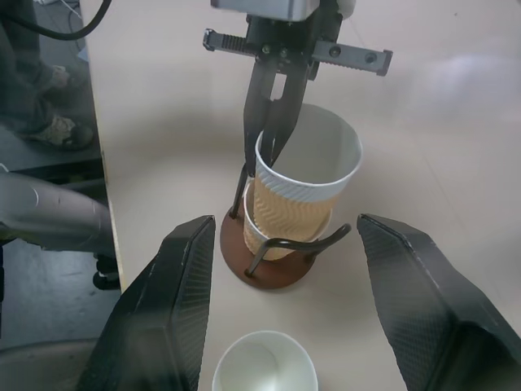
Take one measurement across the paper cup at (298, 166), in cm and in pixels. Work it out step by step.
Actual span ~ 10.4 cm
Opposite edges: (259, 227), (333, 114)
Span in the image = sqrt((333 - 259)**2 + (227 - 114)**2) = 135 px
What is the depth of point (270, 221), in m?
0.244
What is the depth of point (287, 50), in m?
0.186
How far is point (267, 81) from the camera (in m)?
0.200
